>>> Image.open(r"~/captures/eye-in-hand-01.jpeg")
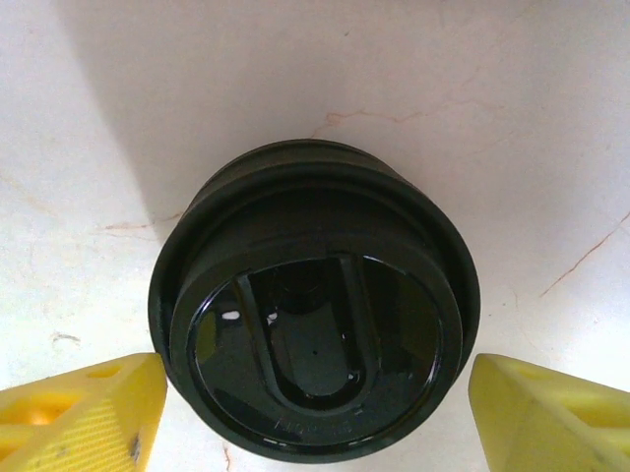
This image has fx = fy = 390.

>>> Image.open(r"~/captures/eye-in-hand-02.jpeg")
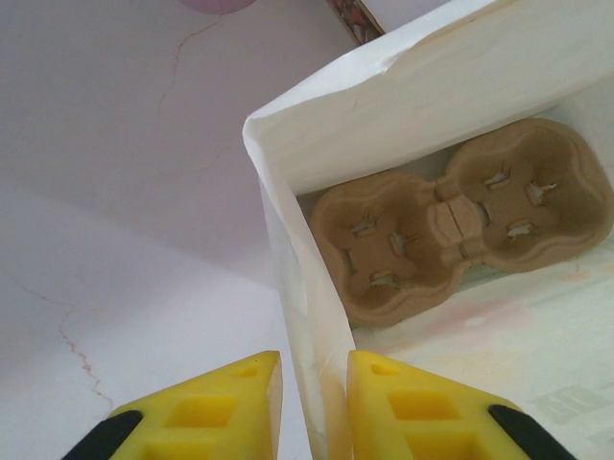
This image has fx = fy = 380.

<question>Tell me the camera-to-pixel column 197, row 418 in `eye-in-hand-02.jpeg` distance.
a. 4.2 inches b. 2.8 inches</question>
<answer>b</answer>
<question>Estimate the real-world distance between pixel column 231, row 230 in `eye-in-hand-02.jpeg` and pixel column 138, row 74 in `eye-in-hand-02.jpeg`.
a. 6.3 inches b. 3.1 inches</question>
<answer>a</answer>
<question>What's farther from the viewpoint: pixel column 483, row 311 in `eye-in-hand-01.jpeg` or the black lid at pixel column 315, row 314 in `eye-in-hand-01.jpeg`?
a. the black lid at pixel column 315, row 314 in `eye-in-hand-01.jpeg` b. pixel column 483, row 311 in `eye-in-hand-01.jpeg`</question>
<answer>b</answer>
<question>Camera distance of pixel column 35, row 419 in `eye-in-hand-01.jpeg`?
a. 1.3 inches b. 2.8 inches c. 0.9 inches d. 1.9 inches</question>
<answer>b</answer>
